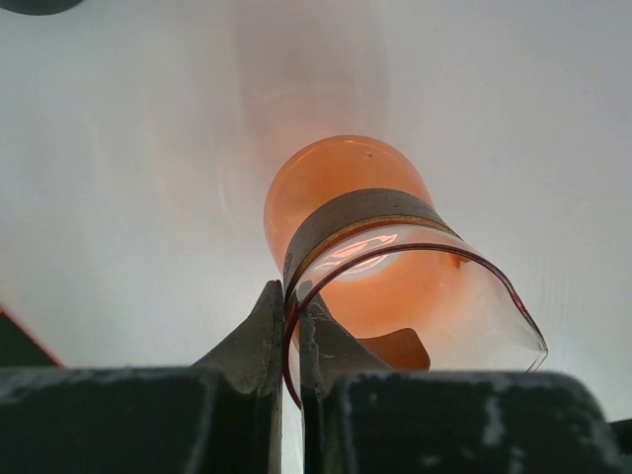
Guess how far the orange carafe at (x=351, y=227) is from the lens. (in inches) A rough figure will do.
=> 5 in
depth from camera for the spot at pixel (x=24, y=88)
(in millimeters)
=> 238 mm
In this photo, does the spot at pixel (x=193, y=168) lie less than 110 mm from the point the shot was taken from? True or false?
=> false
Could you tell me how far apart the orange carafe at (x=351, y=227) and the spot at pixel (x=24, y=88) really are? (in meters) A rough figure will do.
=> 0.22 m
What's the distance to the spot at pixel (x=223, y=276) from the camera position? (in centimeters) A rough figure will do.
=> 30 cm
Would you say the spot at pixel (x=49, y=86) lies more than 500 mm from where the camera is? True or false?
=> false
